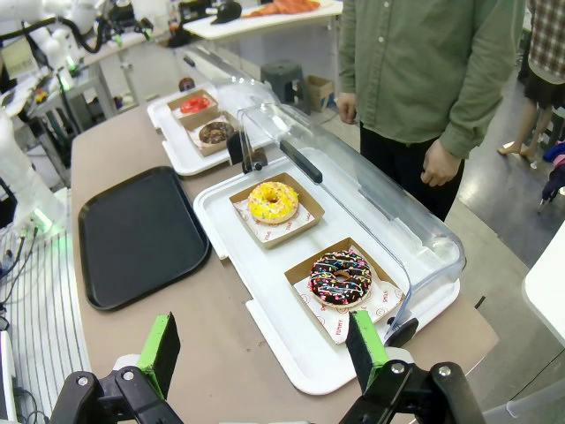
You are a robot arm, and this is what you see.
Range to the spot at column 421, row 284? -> Measured from the camera, the spot at column 421, row 284 is 30.3cm away.
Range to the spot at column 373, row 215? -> The distance from the camera to the spot at column 373, row 215 is 39.0cm.
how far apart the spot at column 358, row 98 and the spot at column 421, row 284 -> In the real scene, the spot at column 358, row 98 and the spot at column 421, row 284 are separated by 59.5cm, point to point.
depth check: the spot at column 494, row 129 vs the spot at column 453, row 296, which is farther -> Of the spot at column 494, row 129 and the spot at column 453, row 296, the one sitting further away is the spot at column 494, row 129.
